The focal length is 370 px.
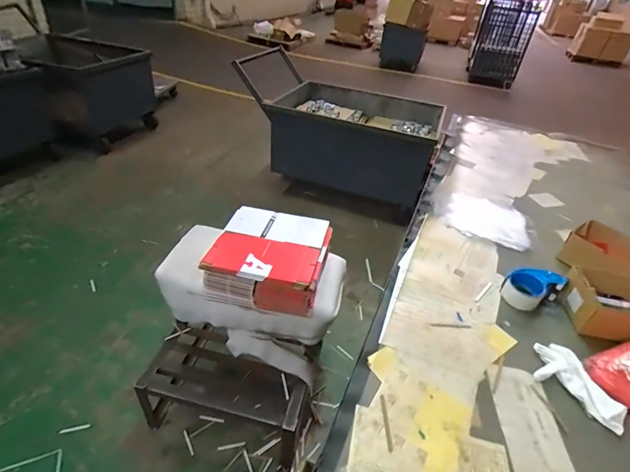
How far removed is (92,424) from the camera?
1337mm

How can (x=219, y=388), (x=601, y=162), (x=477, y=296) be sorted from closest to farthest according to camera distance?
1. (x=477, y=296)
2. (x=219, y=388)
3. (x=601, y=162)

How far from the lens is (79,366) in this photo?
60.27 inches

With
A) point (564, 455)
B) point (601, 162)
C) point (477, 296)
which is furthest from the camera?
point (601, 162)

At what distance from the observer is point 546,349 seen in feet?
2.50

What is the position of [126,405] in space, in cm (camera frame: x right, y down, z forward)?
(-69.7, 62.7, 135.5)

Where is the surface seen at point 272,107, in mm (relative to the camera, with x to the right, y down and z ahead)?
(-259, -789, 2244)

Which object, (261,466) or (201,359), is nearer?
(261,466)

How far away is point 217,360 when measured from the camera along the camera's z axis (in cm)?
150.4

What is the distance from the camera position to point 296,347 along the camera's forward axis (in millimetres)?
1294

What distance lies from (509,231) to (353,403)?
761 millimetres

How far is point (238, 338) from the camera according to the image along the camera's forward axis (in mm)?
1267

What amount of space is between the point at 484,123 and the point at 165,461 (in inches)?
78.79

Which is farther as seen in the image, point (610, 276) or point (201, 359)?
point (201, 359)

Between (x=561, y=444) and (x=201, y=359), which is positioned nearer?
(x=561, y=444)

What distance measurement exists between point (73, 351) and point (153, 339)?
310mm

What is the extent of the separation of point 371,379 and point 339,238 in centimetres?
156.3

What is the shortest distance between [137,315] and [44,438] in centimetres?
53.5

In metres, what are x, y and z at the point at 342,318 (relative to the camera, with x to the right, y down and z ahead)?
(0.135, 0.402, 1.785)

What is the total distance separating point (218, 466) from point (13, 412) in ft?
2.79

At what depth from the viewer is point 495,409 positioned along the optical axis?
67.1cm

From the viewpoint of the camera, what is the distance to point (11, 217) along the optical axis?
224.9cm

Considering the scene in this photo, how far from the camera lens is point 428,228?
3.568 ft
